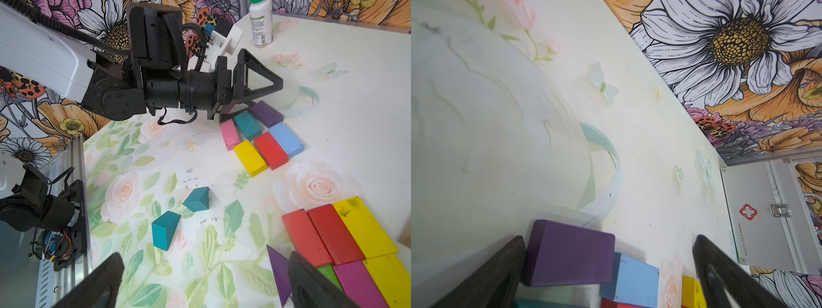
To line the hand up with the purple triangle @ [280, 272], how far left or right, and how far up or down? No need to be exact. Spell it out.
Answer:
eight centimetres to the right; ten centimetres down
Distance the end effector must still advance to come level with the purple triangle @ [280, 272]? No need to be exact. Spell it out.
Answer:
six centimetres
